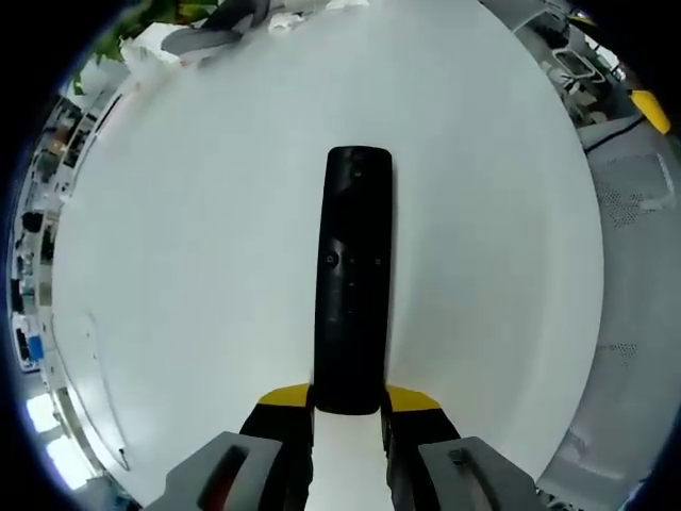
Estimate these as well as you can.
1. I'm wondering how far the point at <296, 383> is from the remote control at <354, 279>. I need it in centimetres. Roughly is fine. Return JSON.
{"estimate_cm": 8}
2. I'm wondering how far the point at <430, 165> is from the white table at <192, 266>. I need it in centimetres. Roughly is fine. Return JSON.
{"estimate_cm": 18}
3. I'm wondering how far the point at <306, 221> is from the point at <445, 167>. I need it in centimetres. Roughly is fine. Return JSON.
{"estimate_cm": 10}
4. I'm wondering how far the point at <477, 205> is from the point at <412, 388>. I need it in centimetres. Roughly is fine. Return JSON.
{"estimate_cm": 12}
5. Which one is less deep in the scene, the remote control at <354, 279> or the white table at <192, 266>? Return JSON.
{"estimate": "remote control"}
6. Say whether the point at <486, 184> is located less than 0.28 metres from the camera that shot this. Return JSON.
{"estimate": true}
